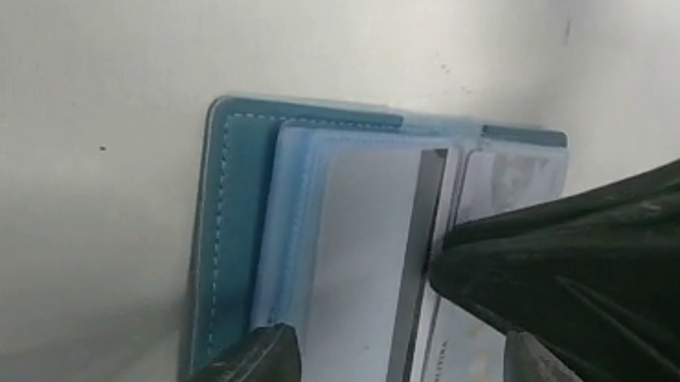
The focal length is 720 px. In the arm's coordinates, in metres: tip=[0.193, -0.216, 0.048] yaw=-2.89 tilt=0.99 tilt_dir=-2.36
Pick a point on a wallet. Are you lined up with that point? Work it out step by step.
Wallet: pixel (329, 202)
Going straight down, the gripper lands at: (272, 281)
Offset right in the picture ≈ 0.018 m
Offset up in the picture ≈ 0.015 m
Picture right, in the arm's axes = (cos(yaw), sin(yaw)) = (cos(-2.89), sin(-2.89)) = (-0.969, -0.249)
Picture up, in the arm's axes = (-sin(yaw), cos(yaw)) = (0.249, -0.969)
Move = offset right × picture right + offset up × picture up = 0.018 × (-0.969, -0.249) + 0.015 × (0.249, -0.969) = (-0.014, -0.019) m
Goal = tip + move = (0.193, -0.216) + (-0.014, -0.019) = (0.179, -0.235) m
Length of the move = √((-0.014)² + (-0.019)²) = 0.024 m
Lined up (within 0.02 m)? 0.024 ≥ 0.02, so no
